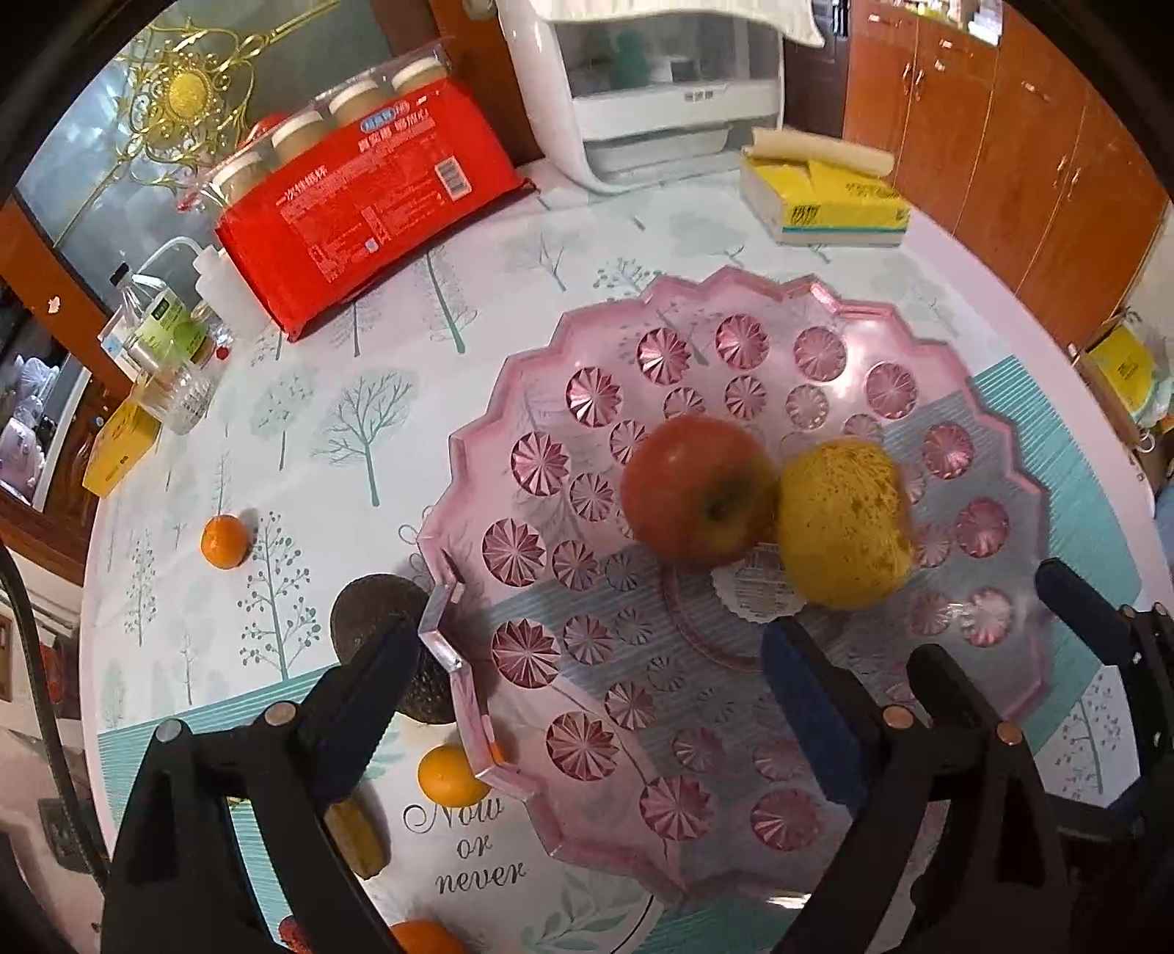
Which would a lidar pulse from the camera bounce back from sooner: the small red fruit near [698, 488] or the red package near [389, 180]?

the small red fruit

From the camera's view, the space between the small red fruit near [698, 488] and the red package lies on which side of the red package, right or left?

right

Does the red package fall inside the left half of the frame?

yes

